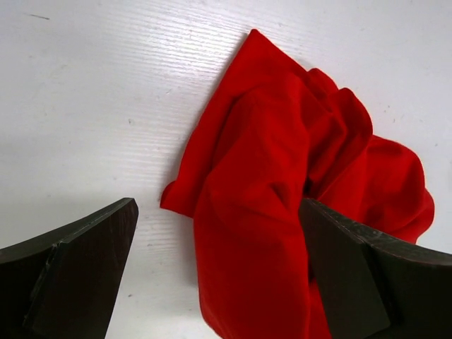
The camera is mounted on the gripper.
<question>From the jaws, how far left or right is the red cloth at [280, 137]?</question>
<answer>42 millimetres to the right</answer>
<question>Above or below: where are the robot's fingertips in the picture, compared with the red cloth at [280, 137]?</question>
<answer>below</answer>
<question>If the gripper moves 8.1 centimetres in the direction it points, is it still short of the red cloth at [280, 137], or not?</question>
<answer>no</answer>
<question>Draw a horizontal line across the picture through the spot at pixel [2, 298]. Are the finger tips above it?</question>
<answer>yes</answer>
